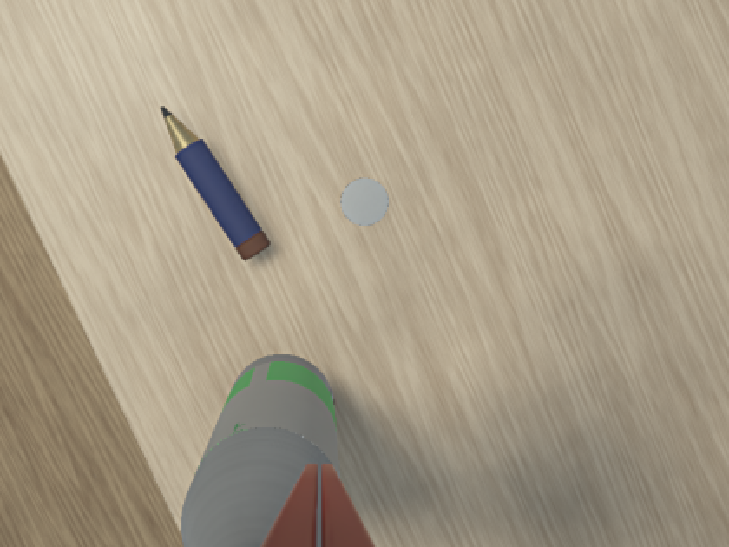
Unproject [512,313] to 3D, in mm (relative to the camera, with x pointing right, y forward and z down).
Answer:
(78, 337, 21)

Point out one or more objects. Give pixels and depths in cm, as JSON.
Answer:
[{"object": "coin", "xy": [365, 202], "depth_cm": 32.1}, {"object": "bottle", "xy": [257, 461], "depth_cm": 20.8}, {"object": "marker", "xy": [216, 190], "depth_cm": 29.9}]

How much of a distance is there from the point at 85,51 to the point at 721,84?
1.085 ft

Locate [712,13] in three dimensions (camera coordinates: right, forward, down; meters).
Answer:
(0.179, 0.324, -0.135)

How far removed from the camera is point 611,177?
332mm

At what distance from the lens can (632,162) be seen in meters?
0.331

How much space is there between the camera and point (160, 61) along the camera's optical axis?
0.999ft

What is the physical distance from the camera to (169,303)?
1.057 ft

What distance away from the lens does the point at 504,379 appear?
342 mm

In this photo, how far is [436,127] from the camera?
321mm

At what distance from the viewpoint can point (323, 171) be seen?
319 millimetres

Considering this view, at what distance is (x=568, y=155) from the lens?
32.8cm
